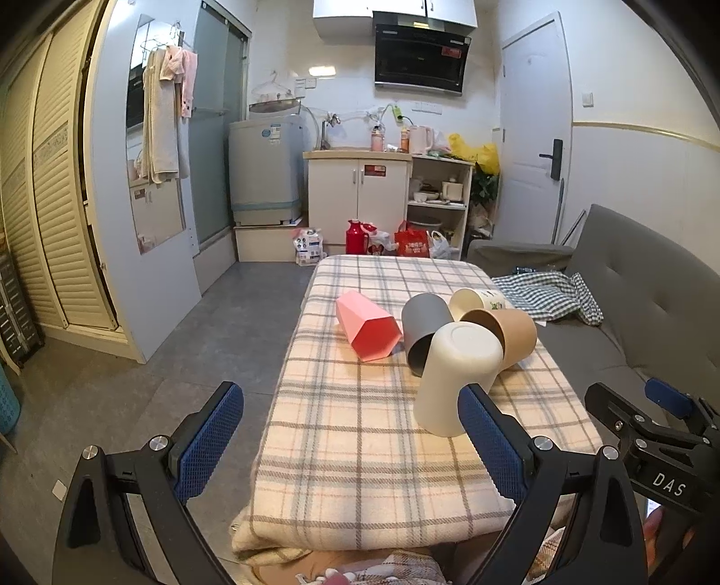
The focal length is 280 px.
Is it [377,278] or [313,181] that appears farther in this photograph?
[313,181]

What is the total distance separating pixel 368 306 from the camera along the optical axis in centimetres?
35.0

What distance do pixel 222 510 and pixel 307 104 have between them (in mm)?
2558

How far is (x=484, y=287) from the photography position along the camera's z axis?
542mm

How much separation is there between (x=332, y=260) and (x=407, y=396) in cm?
41.5

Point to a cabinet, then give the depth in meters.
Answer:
(360, 198), 1.845 meters

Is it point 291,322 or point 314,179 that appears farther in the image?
point 314,179

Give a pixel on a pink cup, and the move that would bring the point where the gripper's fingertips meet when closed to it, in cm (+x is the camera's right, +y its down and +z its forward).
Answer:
(367, 331), offset (2.1, -0.7, 19.5)

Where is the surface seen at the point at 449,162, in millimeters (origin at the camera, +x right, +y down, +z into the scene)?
(777, -1136, 1855)

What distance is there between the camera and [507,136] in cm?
160.4

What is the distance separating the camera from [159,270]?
107.7cm

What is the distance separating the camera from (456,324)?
0.24 metres

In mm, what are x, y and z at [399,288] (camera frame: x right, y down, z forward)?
(95, -38, 527)

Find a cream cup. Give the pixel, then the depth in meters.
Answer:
[455, 378], 0.212 meters

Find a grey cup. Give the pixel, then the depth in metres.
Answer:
(423, 329), 0.304 metres

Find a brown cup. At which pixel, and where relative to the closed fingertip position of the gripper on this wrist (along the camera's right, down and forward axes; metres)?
(509, 331), offset (0.182, -0.008, 0.148)

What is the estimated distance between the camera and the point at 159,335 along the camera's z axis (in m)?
1.09

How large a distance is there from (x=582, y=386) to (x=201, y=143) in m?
2.11

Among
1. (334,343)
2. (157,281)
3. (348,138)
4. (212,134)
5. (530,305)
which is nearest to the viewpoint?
(334,343)

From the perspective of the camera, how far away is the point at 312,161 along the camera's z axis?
5.632ft

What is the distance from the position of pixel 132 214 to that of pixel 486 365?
127.5cm

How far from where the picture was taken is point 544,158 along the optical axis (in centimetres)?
121.5

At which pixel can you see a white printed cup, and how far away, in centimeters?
(477, 299), 36.9 centimeters
